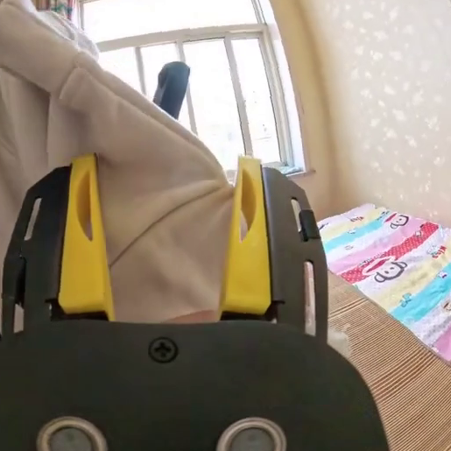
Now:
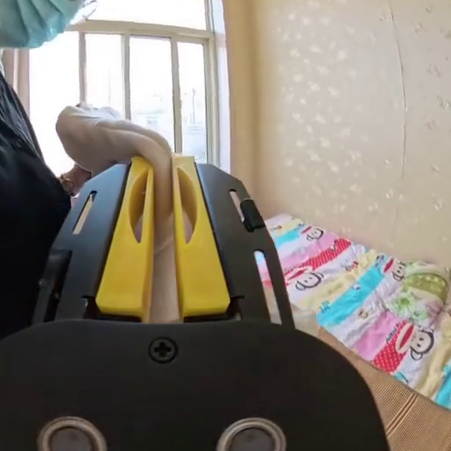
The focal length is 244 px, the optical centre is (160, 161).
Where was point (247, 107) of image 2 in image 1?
[315, 93]
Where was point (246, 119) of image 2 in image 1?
[316, 106]
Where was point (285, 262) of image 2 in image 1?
[364, 254]
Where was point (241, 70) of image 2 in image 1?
[301, 56]
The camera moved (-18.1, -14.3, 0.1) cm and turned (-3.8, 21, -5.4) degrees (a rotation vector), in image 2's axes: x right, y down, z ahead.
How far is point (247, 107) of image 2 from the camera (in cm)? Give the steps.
Match in image 1: (315, 93)
Lens distortion: too large to triangulate
Depth ≈ 255.7 cm
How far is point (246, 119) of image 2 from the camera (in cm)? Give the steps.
Match in image 1: (316, 106)
Lens distortion: too large to triangulate
Depth ≈ 257.4 cm
